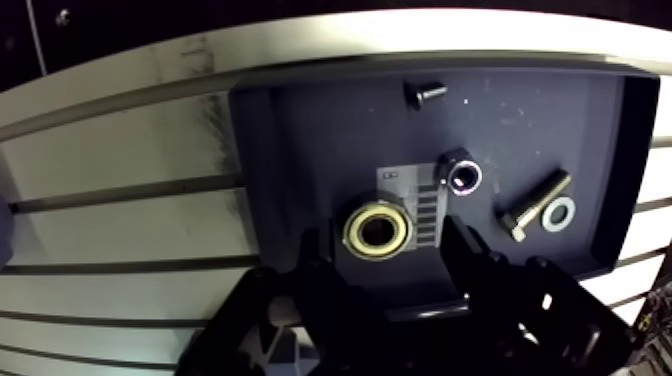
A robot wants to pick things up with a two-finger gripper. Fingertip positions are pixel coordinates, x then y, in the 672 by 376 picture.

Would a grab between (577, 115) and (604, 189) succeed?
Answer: No

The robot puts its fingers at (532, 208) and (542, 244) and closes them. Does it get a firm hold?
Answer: No

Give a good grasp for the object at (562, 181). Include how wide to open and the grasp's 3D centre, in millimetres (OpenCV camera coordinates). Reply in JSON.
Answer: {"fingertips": [[526, 180], [542, 218]], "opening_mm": 30, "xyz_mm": [115, 5, 185]}

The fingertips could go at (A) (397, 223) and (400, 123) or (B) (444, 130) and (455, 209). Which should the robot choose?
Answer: B

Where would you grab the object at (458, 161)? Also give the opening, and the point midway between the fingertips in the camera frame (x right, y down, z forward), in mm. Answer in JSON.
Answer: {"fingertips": [[423, 198], [488, 142]], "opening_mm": 42, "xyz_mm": [65, -10, 177]}

